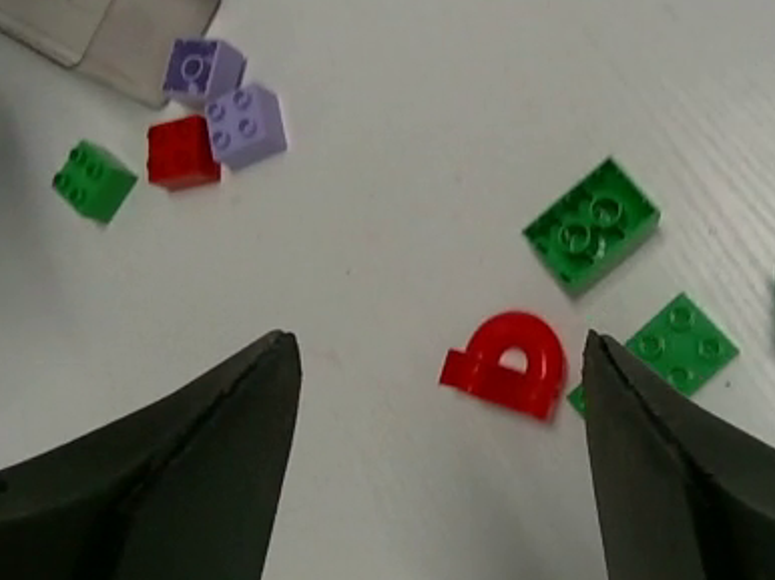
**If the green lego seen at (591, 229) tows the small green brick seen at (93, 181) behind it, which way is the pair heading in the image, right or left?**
right

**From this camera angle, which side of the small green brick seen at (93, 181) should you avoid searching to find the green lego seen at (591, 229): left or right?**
left

